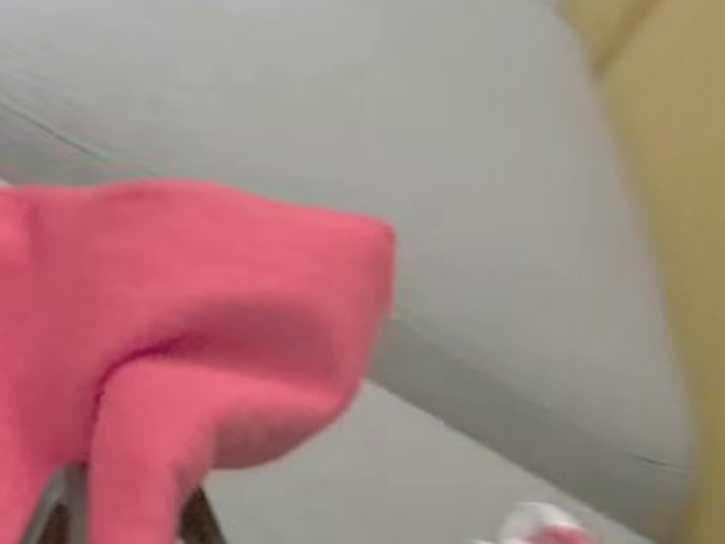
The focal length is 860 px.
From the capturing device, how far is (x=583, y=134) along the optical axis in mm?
933

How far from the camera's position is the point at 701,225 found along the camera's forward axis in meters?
0.838

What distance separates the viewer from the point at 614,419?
0.544 meters

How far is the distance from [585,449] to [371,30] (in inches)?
16.64

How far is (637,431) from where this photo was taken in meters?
0.551

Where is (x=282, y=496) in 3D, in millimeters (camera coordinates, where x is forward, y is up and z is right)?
(262, -68, -23)

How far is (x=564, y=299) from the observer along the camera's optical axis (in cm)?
59.0

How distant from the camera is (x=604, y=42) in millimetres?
1533

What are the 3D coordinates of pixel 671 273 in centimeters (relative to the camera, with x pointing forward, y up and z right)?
(82.2, -0.7, 24.8)

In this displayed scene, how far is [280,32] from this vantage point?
2.215ft

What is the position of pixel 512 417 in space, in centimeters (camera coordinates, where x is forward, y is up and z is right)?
(51.5, -8.3, 8.1)

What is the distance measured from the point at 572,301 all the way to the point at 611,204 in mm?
231

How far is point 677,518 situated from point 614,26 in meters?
1.111

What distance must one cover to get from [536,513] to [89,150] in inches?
12.94

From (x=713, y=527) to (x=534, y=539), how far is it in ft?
1.233

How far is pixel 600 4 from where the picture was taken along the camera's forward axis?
5.374ft

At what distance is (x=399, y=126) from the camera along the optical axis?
2.110 feet
